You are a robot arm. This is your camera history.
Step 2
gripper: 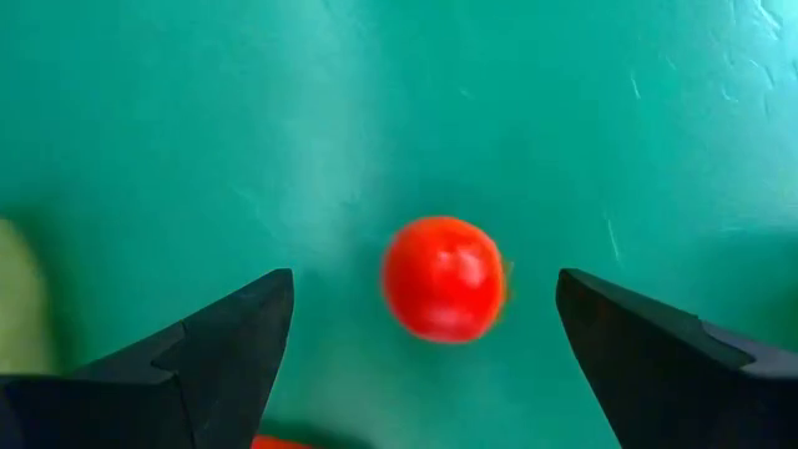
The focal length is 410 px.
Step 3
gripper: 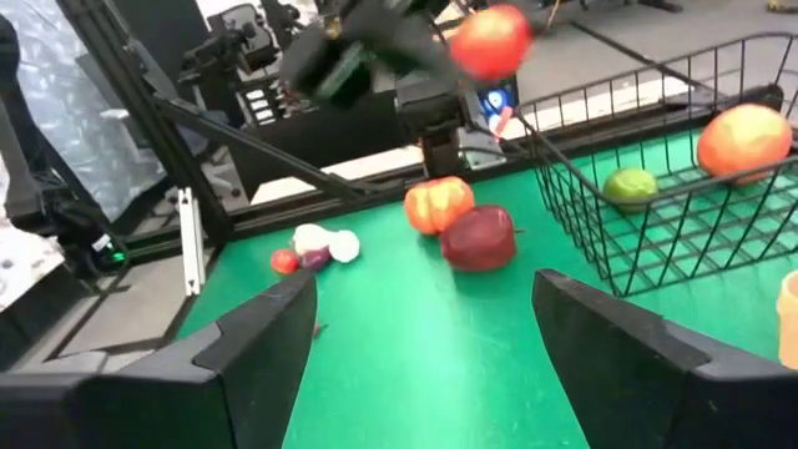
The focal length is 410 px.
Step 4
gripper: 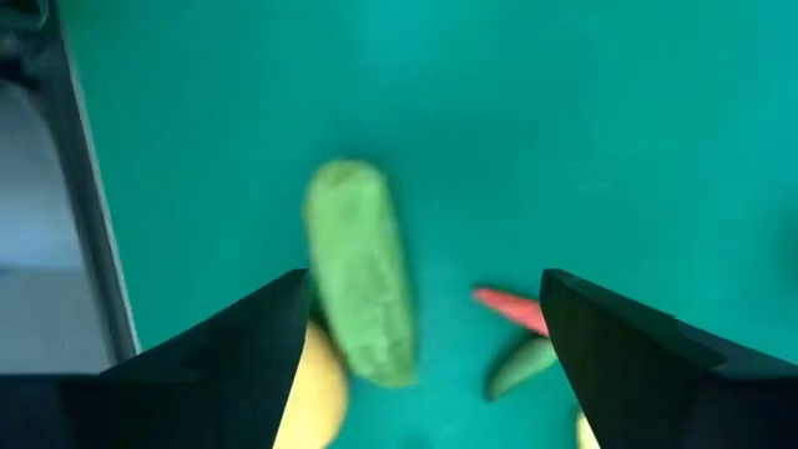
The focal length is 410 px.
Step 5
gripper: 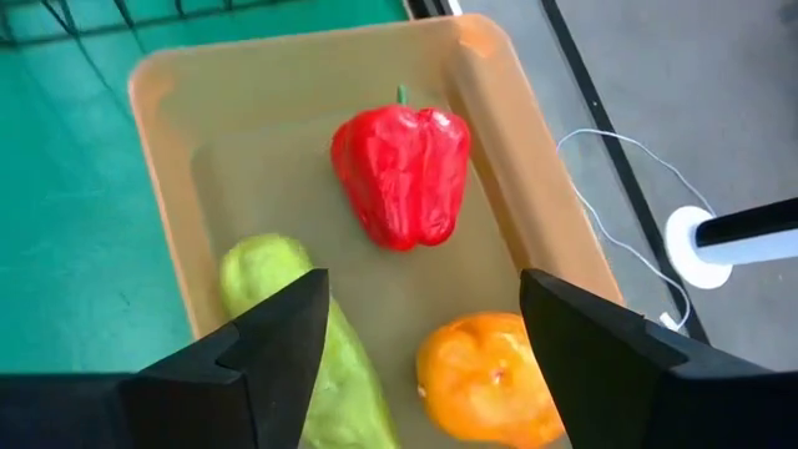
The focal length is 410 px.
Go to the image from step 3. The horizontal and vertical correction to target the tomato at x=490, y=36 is 1.3 inches to the right and 2.8 inches up.
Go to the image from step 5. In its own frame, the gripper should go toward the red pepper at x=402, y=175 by 0.3 inches to the left and 0.3 inches up.
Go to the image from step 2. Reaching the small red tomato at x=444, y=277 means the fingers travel 0.0 inches to the right, 0.3 inches up and 0.3 inches back.
